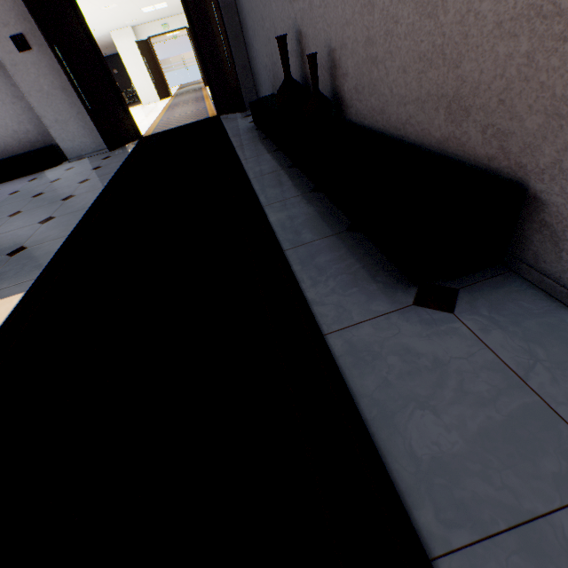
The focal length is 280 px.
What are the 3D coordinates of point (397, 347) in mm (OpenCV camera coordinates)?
(457, 256, 1146)

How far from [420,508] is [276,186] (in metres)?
2.50

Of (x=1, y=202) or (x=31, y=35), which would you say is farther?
(x=31, y=35)

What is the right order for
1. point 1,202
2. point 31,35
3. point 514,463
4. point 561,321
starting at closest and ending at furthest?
point 514,463 < point 561,321 < point 1,202 < point 31,35

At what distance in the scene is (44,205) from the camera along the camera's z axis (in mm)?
3986

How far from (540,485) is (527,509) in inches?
3.1

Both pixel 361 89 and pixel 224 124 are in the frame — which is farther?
pixel 224 124

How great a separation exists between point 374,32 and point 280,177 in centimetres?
135

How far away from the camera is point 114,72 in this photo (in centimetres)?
2306

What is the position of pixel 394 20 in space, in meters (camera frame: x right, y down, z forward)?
(0.61, -1.44, 1.56)

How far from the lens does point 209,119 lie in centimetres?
662

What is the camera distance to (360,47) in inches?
76.5

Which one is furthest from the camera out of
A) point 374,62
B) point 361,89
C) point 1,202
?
point 1,202

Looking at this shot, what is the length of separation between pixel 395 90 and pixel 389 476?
6.56ft

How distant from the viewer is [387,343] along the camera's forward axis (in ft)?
3.84

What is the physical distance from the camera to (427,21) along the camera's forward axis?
1.35 meters

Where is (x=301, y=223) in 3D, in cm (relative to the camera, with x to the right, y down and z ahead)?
(13, -44, 207)

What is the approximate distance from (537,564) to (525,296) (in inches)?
35.9

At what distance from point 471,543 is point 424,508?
111mm

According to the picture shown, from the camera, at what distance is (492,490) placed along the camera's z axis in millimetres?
764

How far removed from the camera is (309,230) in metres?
1.97

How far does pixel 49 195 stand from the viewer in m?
4.37

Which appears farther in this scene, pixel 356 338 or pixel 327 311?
pixel 327 311
